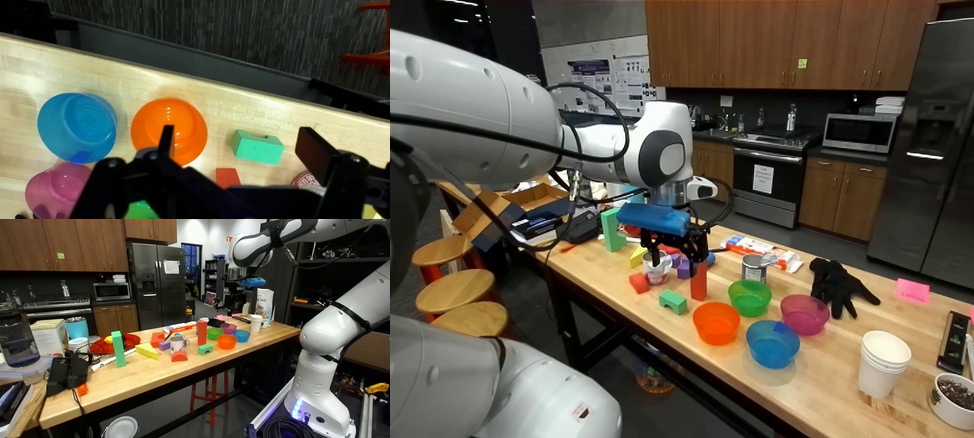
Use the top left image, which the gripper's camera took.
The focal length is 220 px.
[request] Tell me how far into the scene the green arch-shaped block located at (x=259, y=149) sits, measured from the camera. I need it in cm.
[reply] approx. 36.6cm
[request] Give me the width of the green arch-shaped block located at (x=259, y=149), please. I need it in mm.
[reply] approx. 42mm
